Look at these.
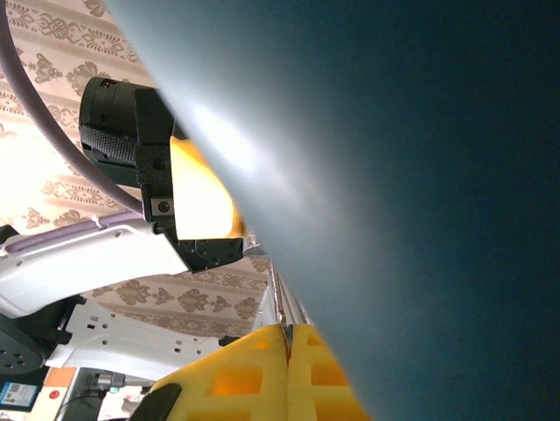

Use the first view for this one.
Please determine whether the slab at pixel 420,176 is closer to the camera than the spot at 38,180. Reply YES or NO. YES
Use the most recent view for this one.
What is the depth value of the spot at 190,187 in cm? roughly 10.6 centimetres
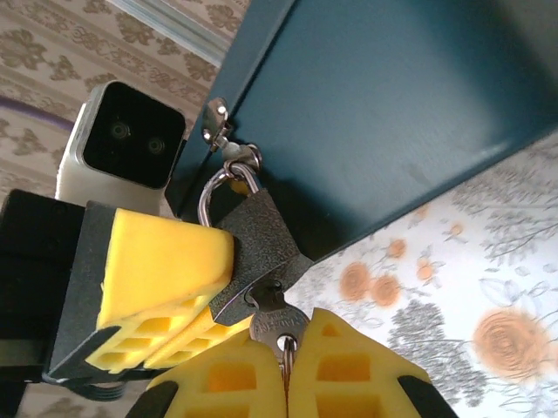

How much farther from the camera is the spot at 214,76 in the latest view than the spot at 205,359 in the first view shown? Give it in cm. 65.0 centimetres
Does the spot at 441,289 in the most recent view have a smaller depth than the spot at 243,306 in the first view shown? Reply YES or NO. YES
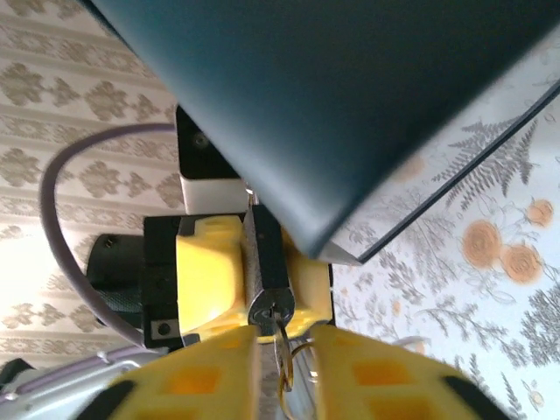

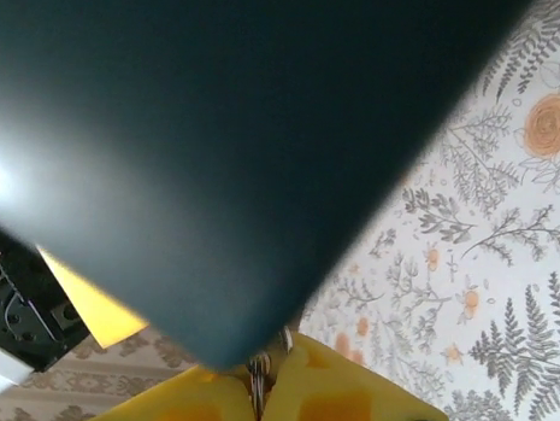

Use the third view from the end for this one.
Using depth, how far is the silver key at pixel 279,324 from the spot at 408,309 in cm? roughly 22.7 centimetres
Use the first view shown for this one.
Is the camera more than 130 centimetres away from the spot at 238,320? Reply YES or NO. NO
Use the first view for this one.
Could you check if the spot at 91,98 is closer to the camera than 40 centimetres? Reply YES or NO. YES
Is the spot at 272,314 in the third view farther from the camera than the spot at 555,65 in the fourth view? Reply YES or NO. NO
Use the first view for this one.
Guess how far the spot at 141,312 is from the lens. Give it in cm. roughly 78.3 centimetres
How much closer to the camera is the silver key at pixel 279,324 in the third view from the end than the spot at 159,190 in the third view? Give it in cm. 56.5 centimetres
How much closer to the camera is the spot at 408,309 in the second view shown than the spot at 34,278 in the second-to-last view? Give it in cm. 36.5 centimetres
